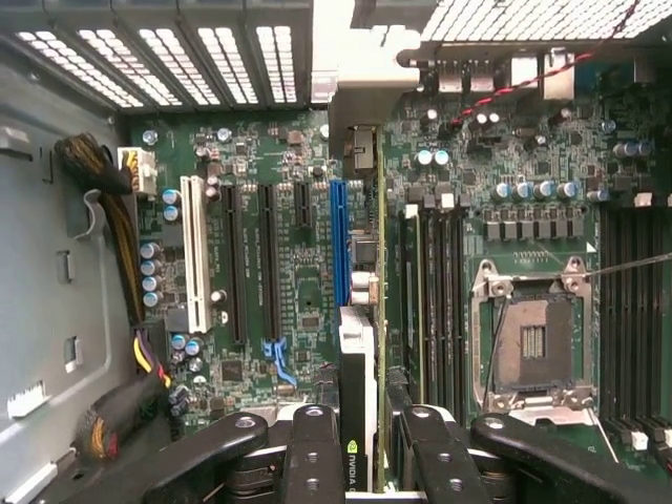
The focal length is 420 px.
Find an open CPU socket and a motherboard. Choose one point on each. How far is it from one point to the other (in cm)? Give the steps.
Open CPU socket: pixel (530, 341), depth ~ 25.2 cm
Motherboard: pixel (293, 158), depth ~ 23.9 cm
Difference in the image plane ~ 18.1 cm
Depth difference = 25.2 - 23.9 = 1.3 cm
Total distance = sqrt(difference in the image plane**2 + depth difference**2) = sqrt(18.1**2 + 1.3**2) = 18.1 cm
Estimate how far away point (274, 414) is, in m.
0.243
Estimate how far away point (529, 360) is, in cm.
25.1
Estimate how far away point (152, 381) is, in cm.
18.6
